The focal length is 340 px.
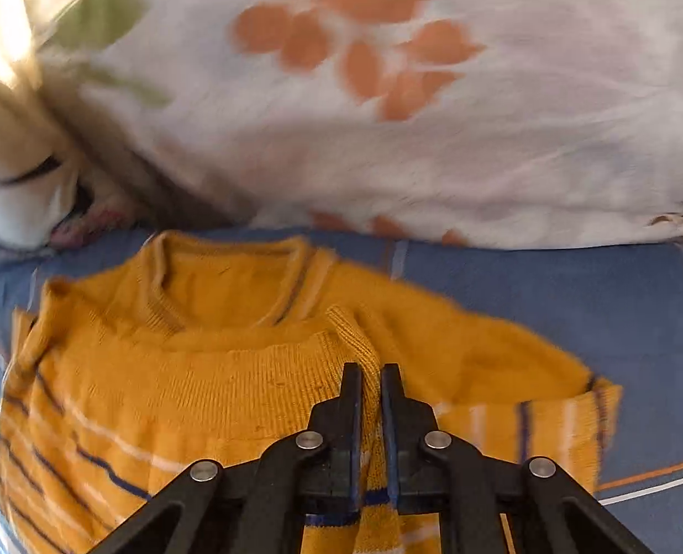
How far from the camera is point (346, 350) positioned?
142 mm

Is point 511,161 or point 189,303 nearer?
point 511,161

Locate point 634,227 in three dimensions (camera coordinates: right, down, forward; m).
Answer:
(0.202, -0.036, 0.168)

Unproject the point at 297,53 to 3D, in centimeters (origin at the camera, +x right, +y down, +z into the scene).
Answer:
(-1.8, -8.5, 10.8)

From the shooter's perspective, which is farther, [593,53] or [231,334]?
[231,334]

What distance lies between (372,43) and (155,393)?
0.192m

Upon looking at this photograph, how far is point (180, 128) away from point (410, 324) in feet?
0.543

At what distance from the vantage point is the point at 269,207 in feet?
0.777

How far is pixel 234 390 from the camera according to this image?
145 mm

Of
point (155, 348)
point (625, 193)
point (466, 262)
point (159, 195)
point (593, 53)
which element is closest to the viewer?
point (593, 53)

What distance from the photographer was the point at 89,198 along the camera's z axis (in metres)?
0.251

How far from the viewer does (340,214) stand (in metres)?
0.218

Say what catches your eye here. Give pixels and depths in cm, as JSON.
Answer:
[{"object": "sweater", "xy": [195, 389], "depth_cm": 15.0}]

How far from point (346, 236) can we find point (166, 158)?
0.463ft

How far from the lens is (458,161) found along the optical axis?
0.144 m

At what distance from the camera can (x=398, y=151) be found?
148mm

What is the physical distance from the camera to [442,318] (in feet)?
0.553

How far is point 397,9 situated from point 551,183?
11.1 centimetres
